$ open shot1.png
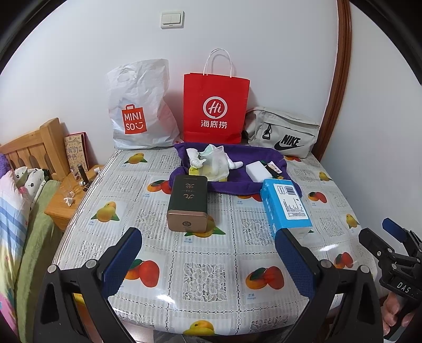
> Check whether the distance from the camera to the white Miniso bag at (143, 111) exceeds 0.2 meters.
yes
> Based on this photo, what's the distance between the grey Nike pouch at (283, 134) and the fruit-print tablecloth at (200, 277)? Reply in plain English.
It's about 0.576 meters.
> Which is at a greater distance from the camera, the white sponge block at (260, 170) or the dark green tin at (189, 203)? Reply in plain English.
The white sponge block is the farther one.
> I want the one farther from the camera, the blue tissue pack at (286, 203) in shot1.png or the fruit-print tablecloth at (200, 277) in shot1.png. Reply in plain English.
the blue tissue pack
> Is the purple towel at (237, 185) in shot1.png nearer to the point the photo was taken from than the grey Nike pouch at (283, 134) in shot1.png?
yes
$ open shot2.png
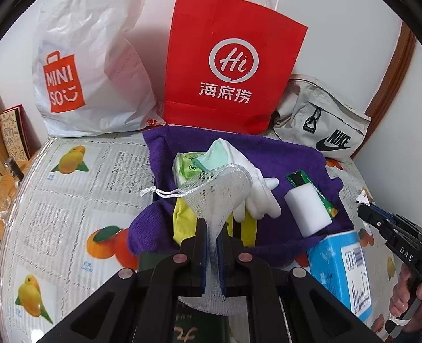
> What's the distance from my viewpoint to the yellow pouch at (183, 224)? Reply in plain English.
Roughly 0.187 meters from the viewpoint.
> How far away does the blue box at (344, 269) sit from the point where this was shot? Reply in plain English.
0.153 meters.
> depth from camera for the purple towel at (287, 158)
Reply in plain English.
About 0.343 meters from the camera.
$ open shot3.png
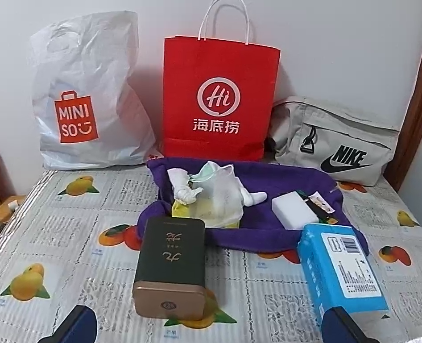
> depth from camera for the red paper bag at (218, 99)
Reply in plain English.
That's 0.555 meters.
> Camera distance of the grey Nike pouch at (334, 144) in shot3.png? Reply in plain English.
The grey Nike pouch at (334, 144) in shot3.png sits about 0.589 meters away.
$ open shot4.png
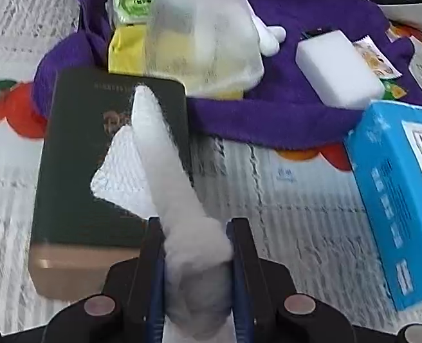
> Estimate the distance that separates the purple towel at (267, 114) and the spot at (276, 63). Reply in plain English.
0.107 meters
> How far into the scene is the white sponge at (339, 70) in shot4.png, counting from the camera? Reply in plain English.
It's roughly 0.332 meters from the lens.
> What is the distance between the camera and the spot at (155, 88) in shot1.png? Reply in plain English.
0.423 meters, roughly.
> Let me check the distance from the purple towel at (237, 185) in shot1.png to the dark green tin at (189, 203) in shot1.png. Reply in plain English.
Roughly 0.152 meters in a straight line.
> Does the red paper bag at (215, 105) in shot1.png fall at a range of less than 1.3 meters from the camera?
yes
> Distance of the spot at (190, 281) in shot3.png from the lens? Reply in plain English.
About 0.276 meters from the camera.
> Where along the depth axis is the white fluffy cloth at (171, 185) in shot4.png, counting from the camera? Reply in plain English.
Its depth is about 0.139 meters.
